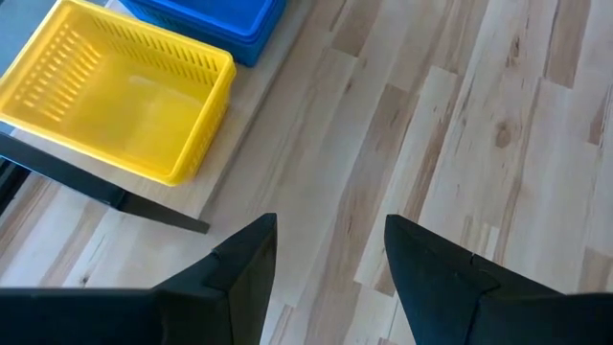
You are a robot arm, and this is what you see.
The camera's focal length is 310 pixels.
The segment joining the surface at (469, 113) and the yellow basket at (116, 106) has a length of 39.7 cm.
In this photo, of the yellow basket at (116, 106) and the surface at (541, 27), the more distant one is the surface at (541, 27).
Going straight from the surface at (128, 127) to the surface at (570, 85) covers 52.7 cm.
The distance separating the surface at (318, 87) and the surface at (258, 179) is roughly 13.4 cm.
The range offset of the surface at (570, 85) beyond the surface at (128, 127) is 9.4 cm.
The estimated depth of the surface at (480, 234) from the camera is 34.3 cm.
